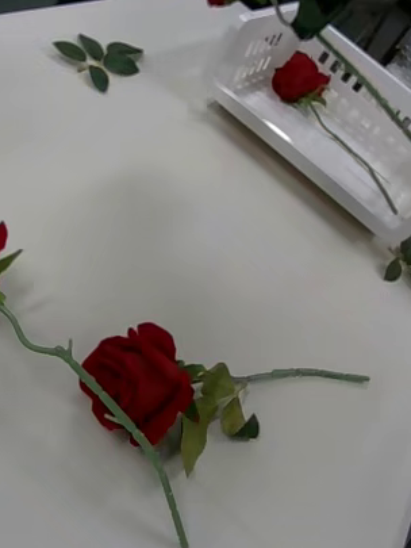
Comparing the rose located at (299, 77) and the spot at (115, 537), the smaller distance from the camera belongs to the spot at (115, 537).
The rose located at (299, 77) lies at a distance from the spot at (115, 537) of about 71.1 centimeters.
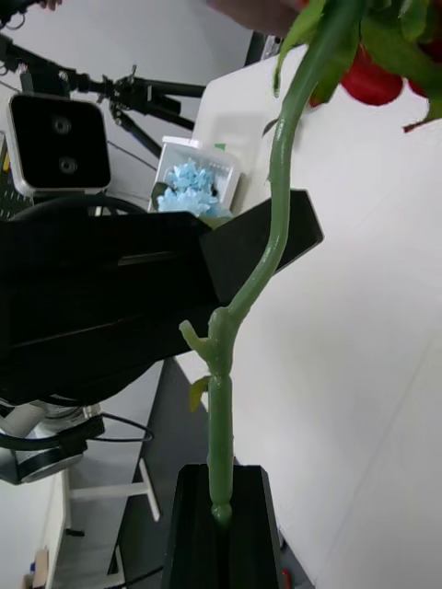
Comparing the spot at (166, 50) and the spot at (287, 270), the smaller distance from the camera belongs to the spot at (287, 270).
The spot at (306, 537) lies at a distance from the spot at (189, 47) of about 269.6 centimeters.
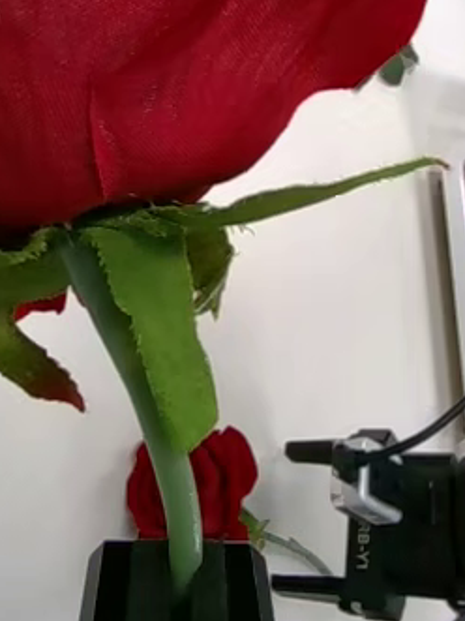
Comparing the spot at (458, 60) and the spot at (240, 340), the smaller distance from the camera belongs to the spot at (240, 340).
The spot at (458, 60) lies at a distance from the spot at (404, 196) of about 24.8 centimeters.
